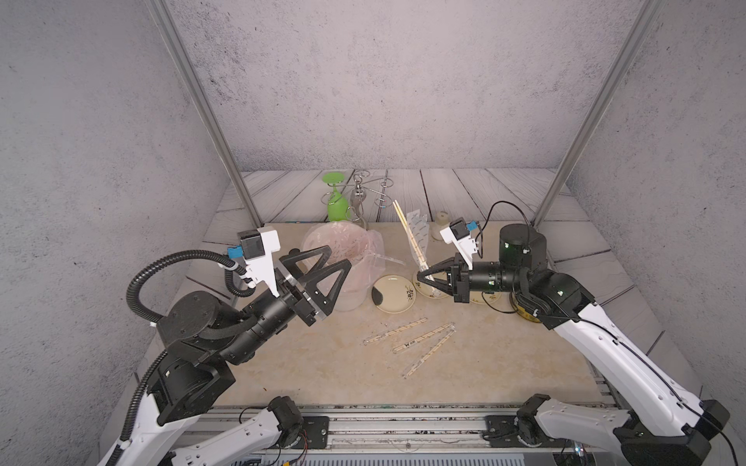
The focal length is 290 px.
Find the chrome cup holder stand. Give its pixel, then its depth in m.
(359, 188), 0.926 m
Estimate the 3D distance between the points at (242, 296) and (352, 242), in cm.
47.2
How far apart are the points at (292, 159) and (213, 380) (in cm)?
83.9
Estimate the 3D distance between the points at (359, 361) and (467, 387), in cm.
31.6
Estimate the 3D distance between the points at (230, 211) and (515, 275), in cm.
96.4
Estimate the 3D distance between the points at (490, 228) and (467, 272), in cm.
77.3
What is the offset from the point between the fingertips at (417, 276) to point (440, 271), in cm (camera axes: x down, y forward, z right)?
-1.4, -3.3, 3.9
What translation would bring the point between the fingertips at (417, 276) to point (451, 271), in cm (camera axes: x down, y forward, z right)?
-1.4, -4.7, 5.6
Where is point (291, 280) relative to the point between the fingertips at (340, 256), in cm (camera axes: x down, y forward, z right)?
3.1, -4.7, -6.0
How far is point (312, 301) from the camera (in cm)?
38.8
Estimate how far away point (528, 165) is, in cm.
107.0
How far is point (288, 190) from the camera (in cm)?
115.3
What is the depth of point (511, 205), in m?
0.443
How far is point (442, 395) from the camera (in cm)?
81.2
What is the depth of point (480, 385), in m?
0.825
